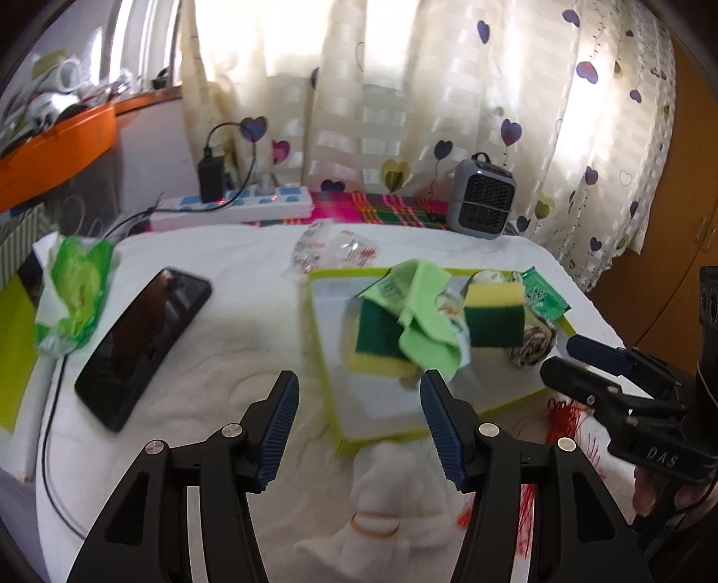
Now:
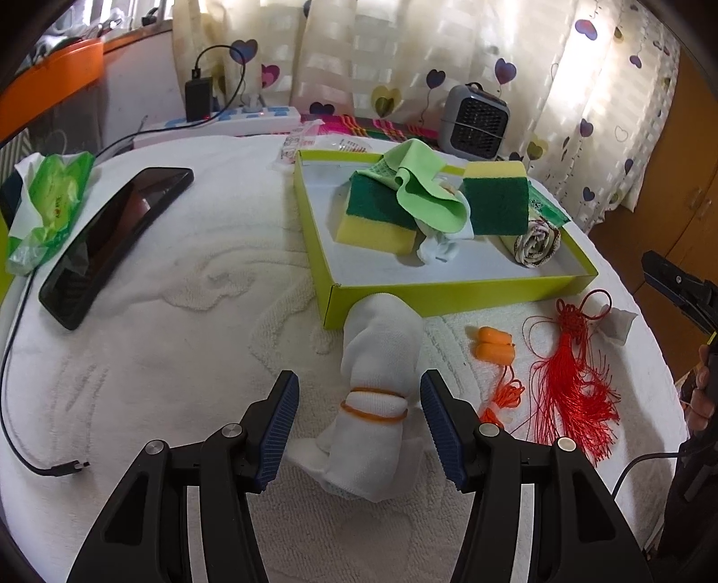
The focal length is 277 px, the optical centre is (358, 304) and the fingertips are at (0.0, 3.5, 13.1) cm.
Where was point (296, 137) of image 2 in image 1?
[308, 242]
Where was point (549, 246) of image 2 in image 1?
[545, 346]
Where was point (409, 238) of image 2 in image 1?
[411, 368]
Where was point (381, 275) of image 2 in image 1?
[386, 403]
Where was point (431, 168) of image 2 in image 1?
[435, 287]
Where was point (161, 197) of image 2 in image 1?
[183, 310]
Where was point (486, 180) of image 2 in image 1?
[483, 309]
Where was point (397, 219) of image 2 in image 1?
[401, 354]
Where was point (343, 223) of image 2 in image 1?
[352, 357]
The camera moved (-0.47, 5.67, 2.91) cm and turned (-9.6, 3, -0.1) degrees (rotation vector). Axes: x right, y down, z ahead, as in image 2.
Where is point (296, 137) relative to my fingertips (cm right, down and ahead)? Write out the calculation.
Match in image 1: (308, 242)
Lens distortion: too large to triangulate
Estimated depth ≈ 23.7 cm
Right of the camera ≈ -6.2 cm
Down from the camera ≈ -16.8 cm
From the fingertips = (right, down, depth) - fingertips = (-6.2, -16.8, 23.7) - (0.0, 3.5, 13.1) = (-6.2, -20.3, 10.6) cm
Between the fingers? no
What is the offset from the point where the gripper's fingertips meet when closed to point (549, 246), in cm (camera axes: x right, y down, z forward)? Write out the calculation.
Match in image 1: (545, 346)
Lens distortion: too large to triangulate
Estimated depth ≈ 20.7 cm
Right of the camera ≈ 17.6 cm
Down from the camera ≈ -5.4 cm
From the fingertips = (right, down, depth) - fingertips = (17.6, -5.4, 20.7) - (0.0, 3.5, 13.1) = (17.6, -8.9, 7.6) cm
Between the fingers? no
